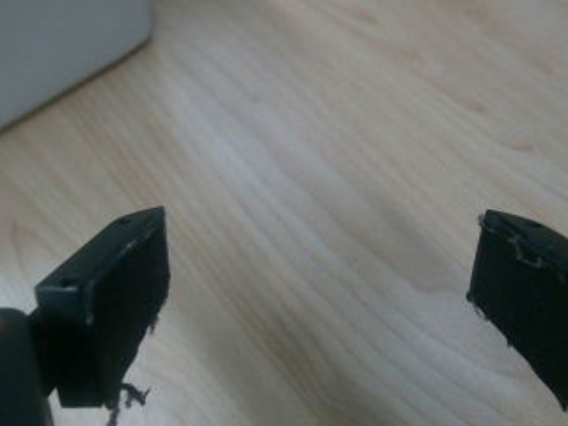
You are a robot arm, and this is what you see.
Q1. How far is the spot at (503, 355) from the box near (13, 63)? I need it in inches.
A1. 9.7

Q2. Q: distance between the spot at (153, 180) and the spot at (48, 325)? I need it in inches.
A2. 5.0

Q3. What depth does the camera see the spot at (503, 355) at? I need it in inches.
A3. 6.7

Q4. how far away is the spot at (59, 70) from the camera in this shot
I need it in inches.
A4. 7.1

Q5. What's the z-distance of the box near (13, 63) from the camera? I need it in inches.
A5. 6.3

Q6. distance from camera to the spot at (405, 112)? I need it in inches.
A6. 8.4

